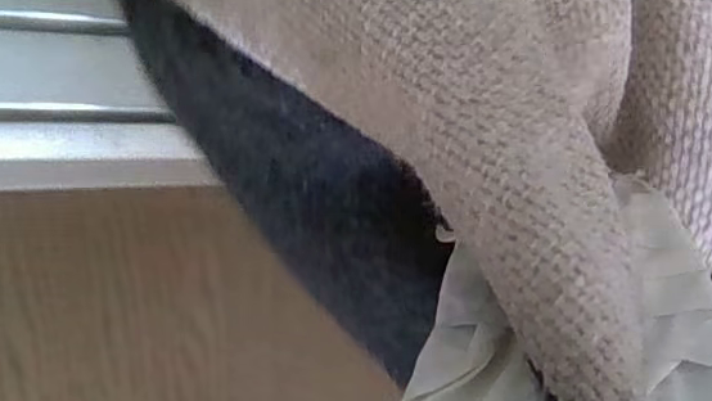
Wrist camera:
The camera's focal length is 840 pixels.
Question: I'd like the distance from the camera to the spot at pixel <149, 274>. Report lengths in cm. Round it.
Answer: 52 cm

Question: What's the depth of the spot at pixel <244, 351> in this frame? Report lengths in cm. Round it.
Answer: 54 cm

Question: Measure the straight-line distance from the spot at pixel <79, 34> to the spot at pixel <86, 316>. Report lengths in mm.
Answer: 161 mm

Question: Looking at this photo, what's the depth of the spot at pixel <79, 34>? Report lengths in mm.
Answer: 437 mm

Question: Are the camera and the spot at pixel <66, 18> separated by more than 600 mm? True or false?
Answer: False

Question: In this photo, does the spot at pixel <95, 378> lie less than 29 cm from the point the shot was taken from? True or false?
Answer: False

